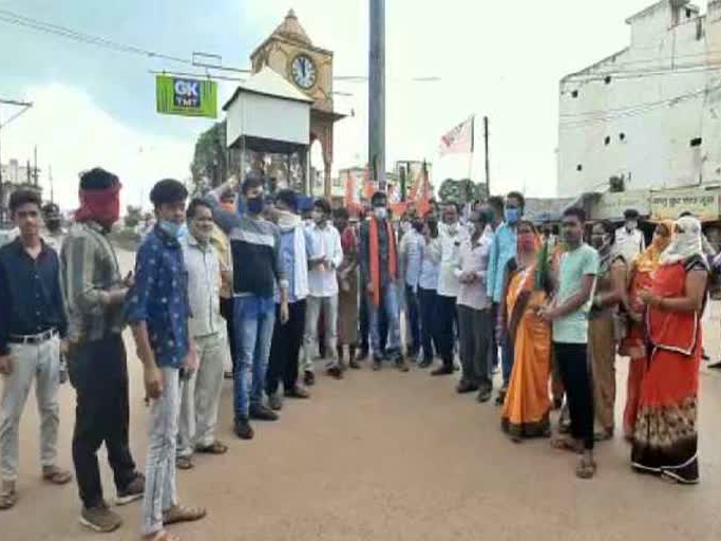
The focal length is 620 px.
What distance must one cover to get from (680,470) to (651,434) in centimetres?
26

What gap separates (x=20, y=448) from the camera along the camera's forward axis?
14.4 ft

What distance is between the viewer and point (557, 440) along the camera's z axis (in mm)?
4451

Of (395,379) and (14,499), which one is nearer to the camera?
(14,499)

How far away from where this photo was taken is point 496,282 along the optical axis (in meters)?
5.39

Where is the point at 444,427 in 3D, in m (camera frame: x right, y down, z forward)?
(0.67, 1.24, 4.85)

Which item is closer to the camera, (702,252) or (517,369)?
(702,252)

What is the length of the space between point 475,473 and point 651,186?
26691 millimetres

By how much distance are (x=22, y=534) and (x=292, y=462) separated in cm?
159

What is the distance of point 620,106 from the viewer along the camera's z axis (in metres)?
28.9

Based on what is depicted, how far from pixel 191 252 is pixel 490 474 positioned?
2.35 meters

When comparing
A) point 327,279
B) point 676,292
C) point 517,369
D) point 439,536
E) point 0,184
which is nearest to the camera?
point 439,536

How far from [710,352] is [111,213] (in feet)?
25.6

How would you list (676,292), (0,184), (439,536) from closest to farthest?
(439,536)
(676,292)
(0,184)

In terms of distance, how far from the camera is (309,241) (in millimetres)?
6227

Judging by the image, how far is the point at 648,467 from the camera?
3.93 meters

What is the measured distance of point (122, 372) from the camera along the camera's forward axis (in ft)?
11.0

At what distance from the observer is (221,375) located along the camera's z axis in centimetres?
426

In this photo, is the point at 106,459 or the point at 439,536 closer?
the point at 439,536

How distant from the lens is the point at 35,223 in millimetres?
3752

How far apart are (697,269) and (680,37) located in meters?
25.7

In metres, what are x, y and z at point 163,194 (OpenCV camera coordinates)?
(-1.02, -0.39, 3.22)

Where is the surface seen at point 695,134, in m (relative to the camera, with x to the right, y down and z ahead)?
(13.46, -5.46, 24.51)
